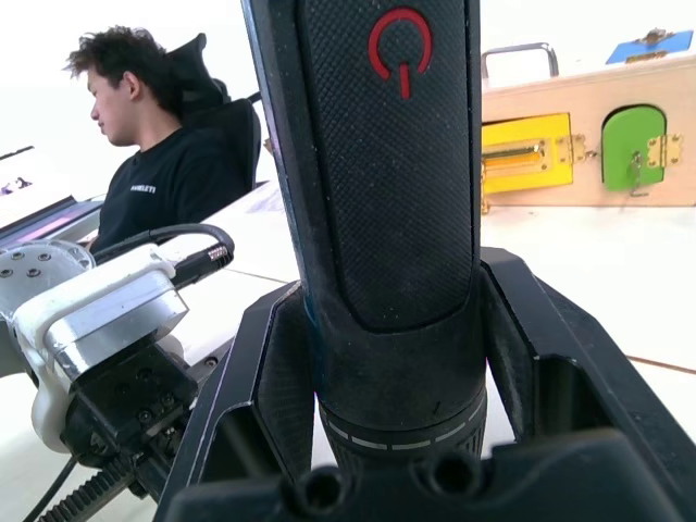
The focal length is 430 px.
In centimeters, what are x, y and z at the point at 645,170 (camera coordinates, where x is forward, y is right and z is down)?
(33.9, 23.7, -7.0)

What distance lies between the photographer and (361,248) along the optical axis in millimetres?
67

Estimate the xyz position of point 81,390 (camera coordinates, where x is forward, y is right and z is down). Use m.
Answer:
(0.152, -0.098, 0.048)

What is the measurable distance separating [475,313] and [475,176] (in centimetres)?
2.5

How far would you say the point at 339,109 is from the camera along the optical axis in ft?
0.20

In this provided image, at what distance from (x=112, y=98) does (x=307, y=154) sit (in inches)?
42.81

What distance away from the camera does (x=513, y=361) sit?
0.216 feet

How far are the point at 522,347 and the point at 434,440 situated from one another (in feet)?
0.10

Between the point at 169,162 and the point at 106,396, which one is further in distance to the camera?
the point at 169,162

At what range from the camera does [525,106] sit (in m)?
0.37

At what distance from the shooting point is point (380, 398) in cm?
7.9

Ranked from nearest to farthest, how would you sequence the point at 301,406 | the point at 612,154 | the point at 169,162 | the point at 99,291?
the point at 301,406, the point at 99,291, the point at 612,154, the point at 169,162

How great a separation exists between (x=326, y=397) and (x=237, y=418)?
28 millimetres

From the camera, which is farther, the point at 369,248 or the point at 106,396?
the point at 106,396

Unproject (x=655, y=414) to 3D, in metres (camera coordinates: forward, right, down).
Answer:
(0.054, 0.039, 0.020)

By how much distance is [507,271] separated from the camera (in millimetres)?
77

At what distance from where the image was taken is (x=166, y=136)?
95.0 cm

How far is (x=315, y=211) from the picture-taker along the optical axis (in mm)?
66

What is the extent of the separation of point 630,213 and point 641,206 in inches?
0.43

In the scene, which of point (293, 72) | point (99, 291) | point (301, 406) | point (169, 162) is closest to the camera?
point (293, 72)

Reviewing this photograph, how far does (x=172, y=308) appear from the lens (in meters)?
0.15

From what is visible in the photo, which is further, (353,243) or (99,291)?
(99,291)

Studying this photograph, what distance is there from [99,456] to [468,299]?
0.17 metres
